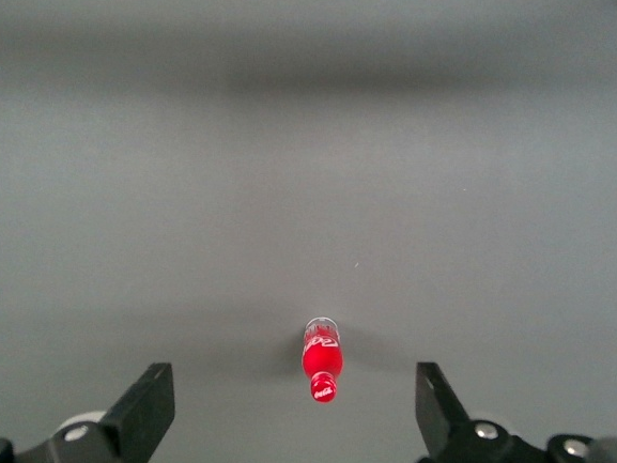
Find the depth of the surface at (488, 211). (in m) 0.619 metres.
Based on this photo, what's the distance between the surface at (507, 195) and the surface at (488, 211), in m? 0.036 metres.
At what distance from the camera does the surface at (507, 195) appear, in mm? 615 millimetres.
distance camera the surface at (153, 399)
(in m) 0.128 metres.
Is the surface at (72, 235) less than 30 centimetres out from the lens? No.
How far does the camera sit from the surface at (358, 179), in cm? 62.1 centimetres.
